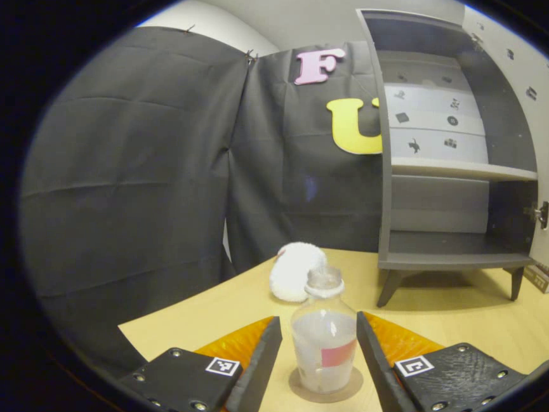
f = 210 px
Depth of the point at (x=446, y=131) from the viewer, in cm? 44.4 cm
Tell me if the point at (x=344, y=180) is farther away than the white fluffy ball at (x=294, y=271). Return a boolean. true
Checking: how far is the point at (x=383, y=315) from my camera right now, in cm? 32.8 cm
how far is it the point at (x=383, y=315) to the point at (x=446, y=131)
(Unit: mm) 665 mm
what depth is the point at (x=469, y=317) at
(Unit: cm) 20.7 cm
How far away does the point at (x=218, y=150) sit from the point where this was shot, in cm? 102.4 cm
